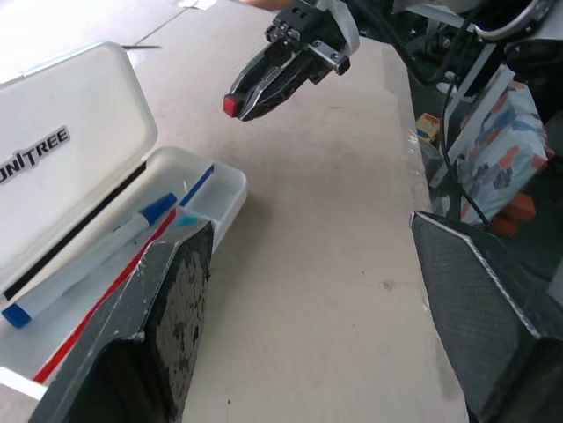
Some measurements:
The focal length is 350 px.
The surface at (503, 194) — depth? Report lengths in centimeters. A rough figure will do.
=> 119 cm
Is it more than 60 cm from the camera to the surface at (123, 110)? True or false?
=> false
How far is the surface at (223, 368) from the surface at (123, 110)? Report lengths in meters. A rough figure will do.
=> 0.20 m
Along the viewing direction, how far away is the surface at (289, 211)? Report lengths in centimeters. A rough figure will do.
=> 29 cm
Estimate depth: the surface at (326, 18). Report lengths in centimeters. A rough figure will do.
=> 26 cm
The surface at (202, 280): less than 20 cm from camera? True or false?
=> true
